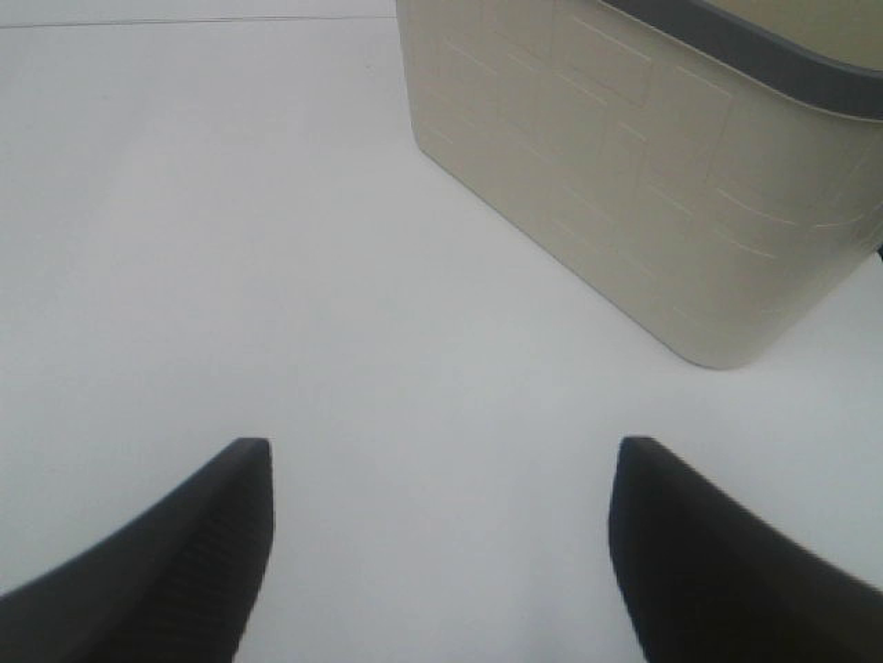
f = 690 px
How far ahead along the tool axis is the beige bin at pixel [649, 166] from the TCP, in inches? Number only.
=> 9.8
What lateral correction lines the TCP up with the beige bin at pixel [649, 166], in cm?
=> right 11.0
